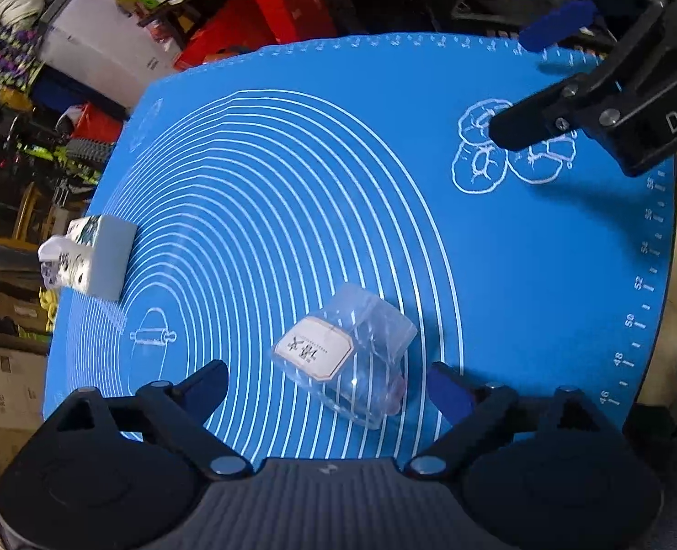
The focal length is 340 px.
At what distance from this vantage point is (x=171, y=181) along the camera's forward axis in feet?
1.06

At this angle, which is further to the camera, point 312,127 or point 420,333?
point 312,127

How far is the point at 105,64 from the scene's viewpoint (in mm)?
956

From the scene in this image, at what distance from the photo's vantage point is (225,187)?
0.894ft

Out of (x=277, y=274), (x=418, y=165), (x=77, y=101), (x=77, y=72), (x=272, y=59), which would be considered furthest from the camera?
(x=77, y=101)

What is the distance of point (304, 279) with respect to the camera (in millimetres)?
212

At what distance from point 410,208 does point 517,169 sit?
6.6cm

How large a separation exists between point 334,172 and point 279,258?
68 millimetres

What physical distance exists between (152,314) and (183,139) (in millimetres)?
197

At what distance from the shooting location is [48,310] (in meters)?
1.17

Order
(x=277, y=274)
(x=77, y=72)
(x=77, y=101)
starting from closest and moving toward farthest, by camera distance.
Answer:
(x=277, y=274) → (x=77, y=72) → (x=77, y=101)

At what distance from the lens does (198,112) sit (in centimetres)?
33.5

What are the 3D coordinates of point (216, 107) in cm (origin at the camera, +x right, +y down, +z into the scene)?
(-12.8, -18.0, 31.7)

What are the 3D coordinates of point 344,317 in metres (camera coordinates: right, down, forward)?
(0.003, 0.018, 0.142)

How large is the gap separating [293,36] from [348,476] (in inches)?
34.02

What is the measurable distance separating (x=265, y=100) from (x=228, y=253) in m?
0.15

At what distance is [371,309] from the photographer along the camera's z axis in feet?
0.47

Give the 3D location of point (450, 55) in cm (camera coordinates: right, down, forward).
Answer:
(8.1, -15.8, 19.9)

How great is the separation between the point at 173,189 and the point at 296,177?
0.532 ft

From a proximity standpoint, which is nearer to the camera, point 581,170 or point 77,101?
point 581,170

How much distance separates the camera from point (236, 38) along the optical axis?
30.83 inches

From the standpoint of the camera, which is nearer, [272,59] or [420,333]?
[420,333]

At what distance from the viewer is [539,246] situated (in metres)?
0.15
